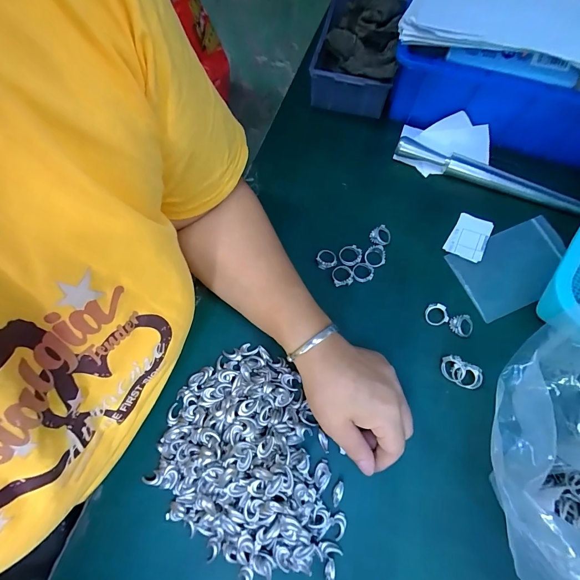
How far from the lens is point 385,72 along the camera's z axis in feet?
1.153

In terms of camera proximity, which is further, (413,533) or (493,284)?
(493,284)

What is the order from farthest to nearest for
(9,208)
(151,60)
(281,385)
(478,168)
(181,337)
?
(478,168), (281,385), (181,337), (151,60), (9,208)

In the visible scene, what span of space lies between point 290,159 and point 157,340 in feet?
0.890

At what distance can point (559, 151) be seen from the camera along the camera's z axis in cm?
36.4

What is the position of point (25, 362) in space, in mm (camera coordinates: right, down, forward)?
(-132, 36, 162)

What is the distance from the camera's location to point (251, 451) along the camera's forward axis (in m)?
0.274

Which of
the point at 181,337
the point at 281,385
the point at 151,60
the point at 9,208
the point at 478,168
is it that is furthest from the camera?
the point at 478,168

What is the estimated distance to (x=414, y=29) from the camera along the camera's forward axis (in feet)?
1.003

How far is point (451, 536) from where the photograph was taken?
27.2 cm

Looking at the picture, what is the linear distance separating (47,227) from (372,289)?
0.922 feet

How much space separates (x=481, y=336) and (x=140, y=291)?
0.309 m

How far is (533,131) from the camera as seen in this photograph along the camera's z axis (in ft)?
1.161

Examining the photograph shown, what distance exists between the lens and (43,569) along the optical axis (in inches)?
12.29

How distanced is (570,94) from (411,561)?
44.6 cm

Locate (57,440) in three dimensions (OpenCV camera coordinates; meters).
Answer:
(-0.136, 0.088, 0.189)

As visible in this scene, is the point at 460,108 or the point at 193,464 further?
the point at 460,108

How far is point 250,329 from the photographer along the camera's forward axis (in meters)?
0.332

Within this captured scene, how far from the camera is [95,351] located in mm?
197

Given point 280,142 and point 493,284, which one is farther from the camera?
point 280,142

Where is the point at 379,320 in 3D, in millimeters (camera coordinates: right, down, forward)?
(91, 31, 331)

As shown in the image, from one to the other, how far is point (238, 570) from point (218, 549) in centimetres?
2.3

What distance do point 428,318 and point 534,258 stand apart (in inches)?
5.38
